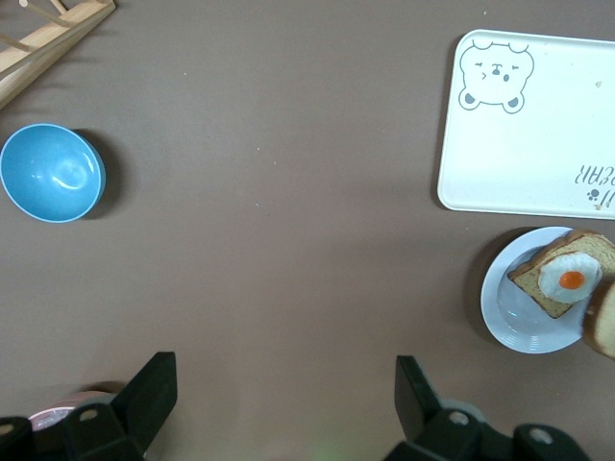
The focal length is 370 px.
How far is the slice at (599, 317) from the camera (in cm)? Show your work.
True size ≈ 10.6 cm
Opposite edges: (599, 283), (599, 352)
Size in the image = 352 - 283 = 69 px
Distance = focal length · true size / size in the image = 370 · 10.6 / 69 = 56.8 cm
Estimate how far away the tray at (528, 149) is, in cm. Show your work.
True size ≈ 26.8 cm
Opposite edges: (525, 213), (536, 35)
Size in the image = √((536 - 525)² + (213 - 35)²) = 178 px
Distance = focal length · true size / size in the image = 370 · 26.8 / 178 = 55.7 cm
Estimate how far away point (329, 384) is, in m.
0.65
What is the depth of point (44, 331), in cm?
60.6
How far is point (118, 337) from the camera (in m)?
0.61
